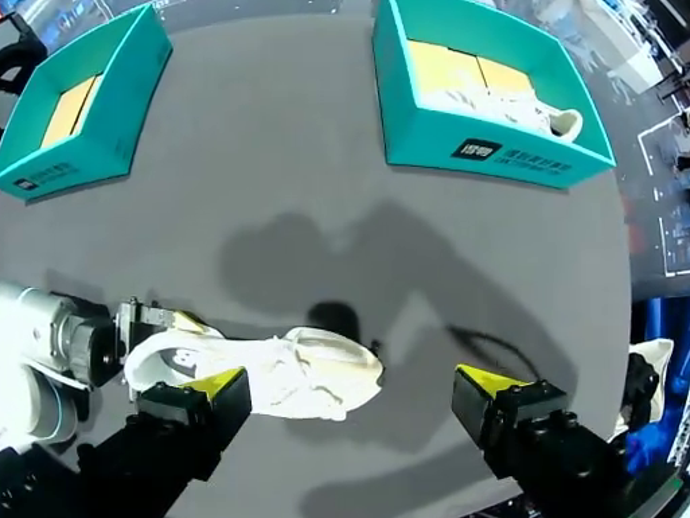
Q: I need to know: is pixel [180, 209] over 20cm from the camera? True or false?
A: true
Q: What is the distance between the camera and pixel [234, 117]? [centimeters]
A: 37.7cm
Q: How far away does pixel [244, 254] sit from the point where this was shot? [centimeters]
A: 35.2cm
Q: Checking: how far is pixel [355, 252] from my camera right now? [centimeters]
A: 36.6cm
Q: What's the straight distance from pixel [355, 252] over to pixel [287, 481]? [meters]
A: 0.344m
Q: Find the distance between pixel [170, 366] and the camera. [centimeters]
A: 28.8cm
